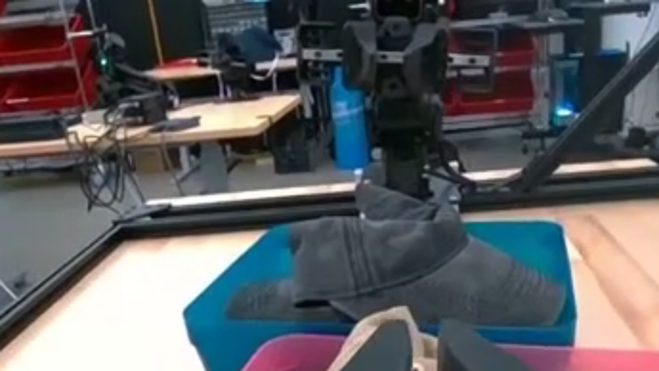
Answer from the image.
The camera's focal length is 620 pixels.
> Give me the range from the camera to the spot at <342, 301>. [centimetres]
37.9 centimetres.
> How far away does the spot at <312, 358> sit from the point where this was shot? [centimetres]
35.5 centimetres.
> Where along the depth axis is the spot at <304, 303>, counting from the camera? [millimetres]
389 millimetres.
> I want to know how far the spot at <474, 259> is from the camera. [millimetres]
406 millimetres.
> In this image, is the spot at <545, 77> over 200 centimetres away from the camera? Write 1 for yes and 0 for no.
1
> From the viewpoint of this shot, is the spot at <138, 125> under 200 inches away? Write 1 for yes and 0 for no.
1
